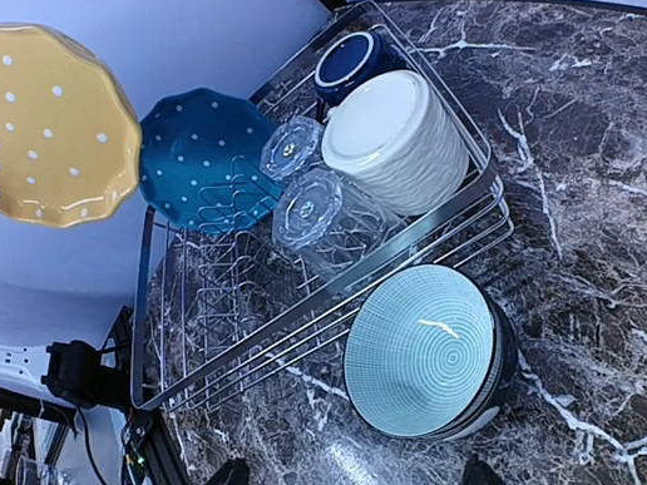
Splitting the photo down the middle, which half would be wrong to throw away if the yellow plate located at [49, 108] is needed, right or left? left
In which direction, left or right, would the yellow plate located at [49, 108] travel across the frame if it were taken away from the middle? left
